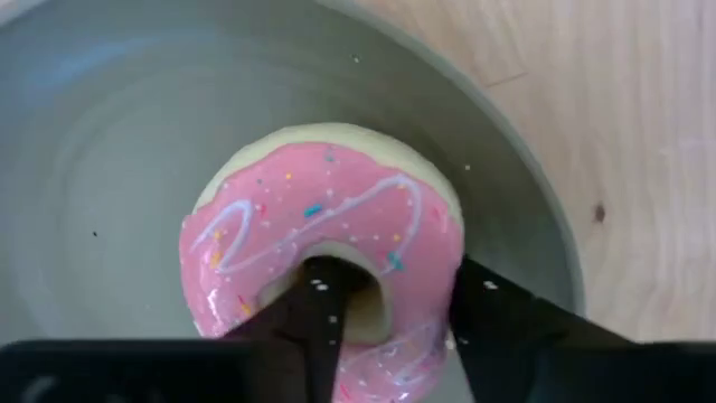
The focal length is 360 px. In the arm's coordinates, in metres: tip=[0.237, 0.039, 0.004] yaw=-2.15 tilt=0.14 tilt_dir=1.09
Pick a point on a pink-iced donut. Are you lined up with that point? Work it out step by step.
Pink-iced donut: pixel (324, 224)
Going straight down, the gripper lands at: (394, 264)
Gap right in the picture ≈ -0.015 m
Gap up in the picture ≈ 0.021 m
Picture right, in the arm's axes = (cos(yaw), sin(yaw)) = (cos(-2.15), sin(-2.15)) = (-0.547, -0.837)
Picture up, in the arm's axes = (-sin(yaw), cos(yaw)) = (0.837, -0.547)
Move = gap right × picture right + gap up × picture up = -0.015 × (-0.547, -0.837) + 0.021 × (0.837, -0.547) = (0.026, 0.001) m
New position = tip + move = (0.237, 0.039) + (0.026, 0.001) = (0.263, 0.040) m
Length of the move = √(0.026² + 0.001²) = 0.026 m
Lined up (within 0.02 m)? 0.026 ≥ 0.02, so no
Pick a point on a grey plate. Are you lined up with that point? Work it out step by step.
Grey plate: pixel (112, 133)
Going straight down, the gripper lands at: (394, 264)
Gap right in the picture ≈ -0.089 m
Gap up in the picture ≈ 0.036 m
Picture right, in the arm's axes = (cos(yaw), sin(yaw)) = (cos(-2.15), sin(-2.15)) = (-0.547, -0.837)
Picture up, in the arm's axes = (-sin(yaw), cos(yaw)) = (0.837, -0.547)
Move = gap right × picture right + gap up × picture up = -0.089 × (-0.547, -0.837) + 0.036 × (0.837, -0.547) = (0.079, 0.055) m
New position = tip + move = (0.237, 0.039) + (0.079, 0.055) = (0.316, 0.094) m
Length of the move = √(0.079² + 0.055²) = 0.096 m
Lined up (within 0.02 m)? 0.096 ≥ 0.02, so no
